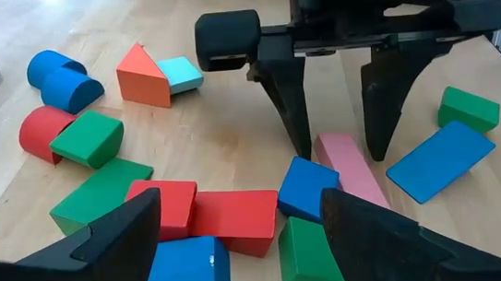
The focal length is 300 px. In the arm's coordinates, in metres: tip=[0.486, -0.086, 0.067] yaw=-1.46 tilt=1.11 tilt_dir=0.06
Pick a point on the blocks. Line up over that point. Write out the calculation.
Blocks: pixel (231, 219)
Going straight down, the gripper lands at: (223, 261)
Error right in the picture ≈ 0.005 m
Error up in the picture ≈ 0.023 m
Picture right, in the arm's axes = (cos(yaw), sin(yaw)) = (cos(-1.46), sin(-1.46)) = (0.111, -0.994)
Picture up, in the arm's axes = (-sin(yaw), cos(yaw)) = (0.994, 0.111)
Move = error right * picture right + error up * picture up = 0.005 * (0.111, -0.994) + 0.023 * (0.994, 0.111) = (0.023, -0.002) m
Goal = tip + move = (0.486, -0.086) + (0.023, -0.002) = (0.509, -0.088) m
Length of the move = sqrt(0.023^2 + (-0.002)^2) = 0.023 m
Lined up before moving (within 0.02 m)? 0.023 >= 0.02, so no
